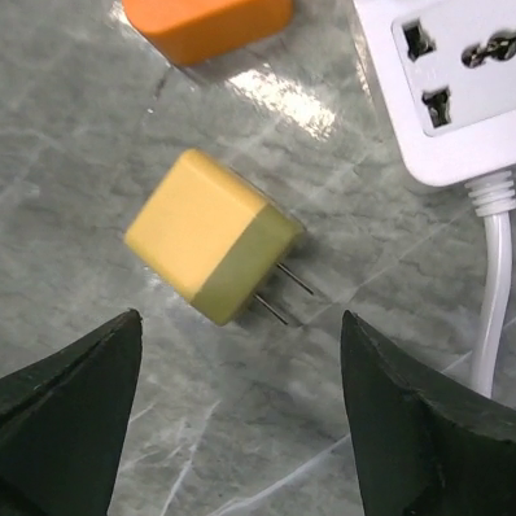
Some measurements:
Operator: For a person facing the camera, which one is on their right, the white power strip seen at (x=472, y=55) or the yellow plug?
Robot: The yellow plug.
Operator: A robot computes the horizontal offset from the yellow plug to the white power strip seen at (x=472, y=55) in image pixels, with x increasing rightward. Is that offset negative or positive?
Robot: Positive.
